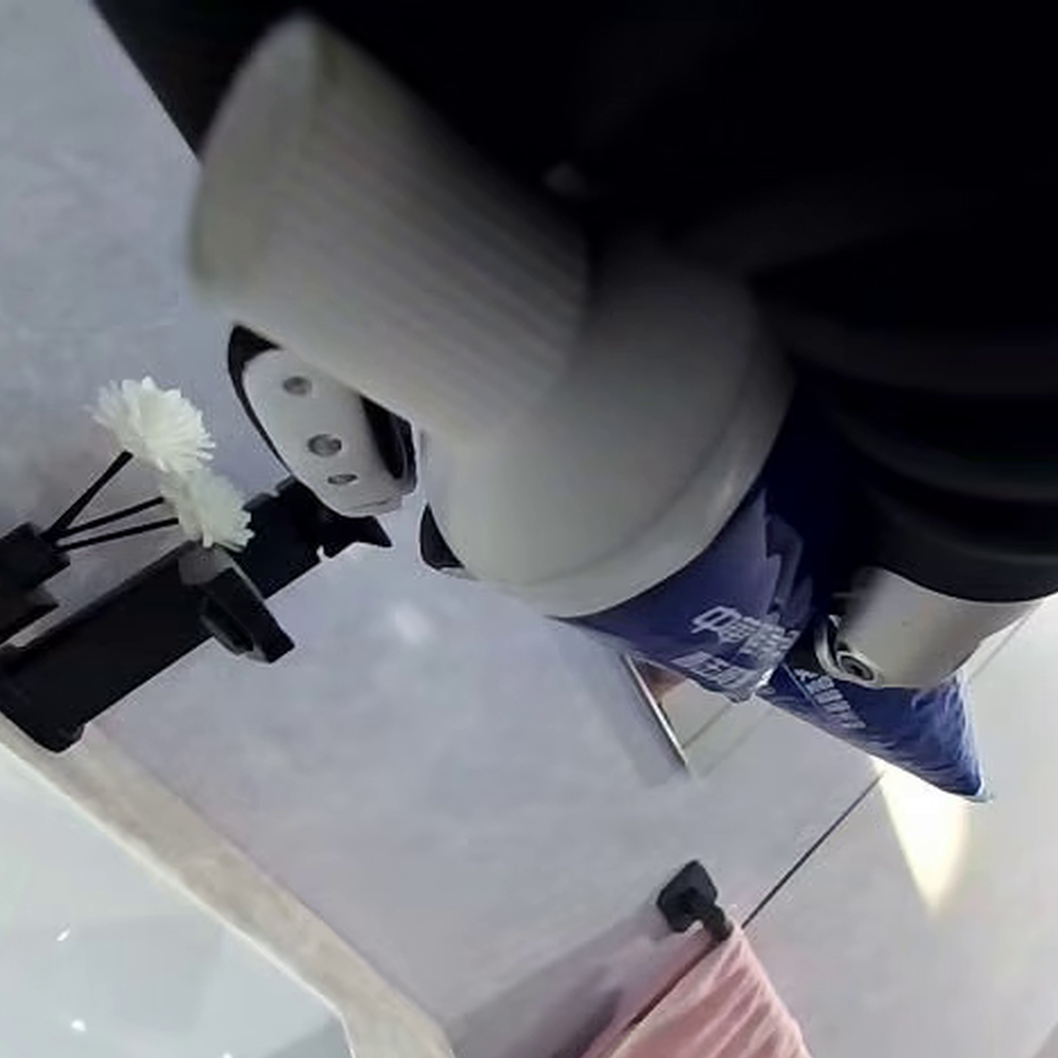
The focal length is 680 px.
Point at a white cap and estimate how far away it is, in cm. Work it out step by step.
Pixel: (353, 231)
Endpoints: (298, 353), (462, 143)
Span in pixels = sqrt((462 - 298)^2 + (353 - 143)^2) = 266 px
Actual span: about 2.3 cm
Depth = focal length * actual span / span in pixels = 680 * 2.3 / 266 = 5.9 cm
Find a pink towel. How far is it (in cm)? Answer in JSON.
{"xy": [654, 1050], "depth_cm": 73.2}
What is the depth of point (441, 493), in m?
0.08
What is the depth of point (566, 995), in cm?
72.8
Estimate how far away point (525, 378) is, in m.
0.07
